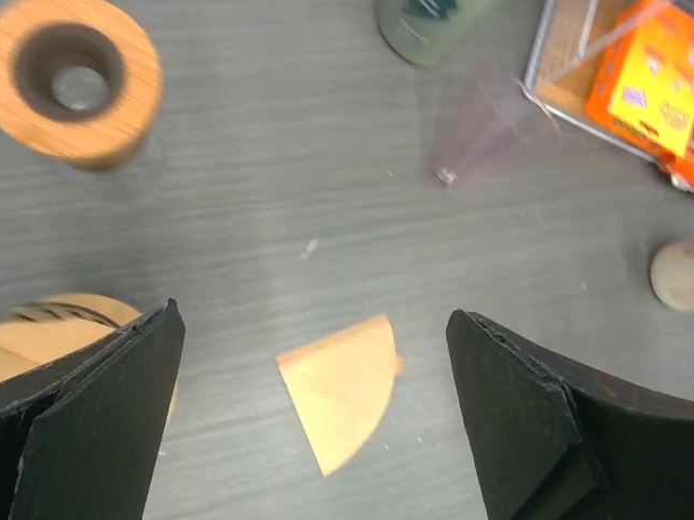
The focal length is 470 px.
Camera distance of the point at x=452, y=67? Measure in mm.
504 mm.

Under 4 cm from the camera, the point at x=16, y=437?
no

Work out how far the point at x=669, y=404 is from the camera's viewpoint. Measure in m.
I'd estimate 0.074 m.

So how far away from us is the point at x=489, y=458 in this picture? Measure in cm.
Looks like 11.6 cm.

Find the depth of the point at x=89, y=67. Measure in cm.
About 28.8 cm.

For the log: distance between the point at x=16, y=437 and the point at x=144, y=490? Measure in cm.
5.9 cm

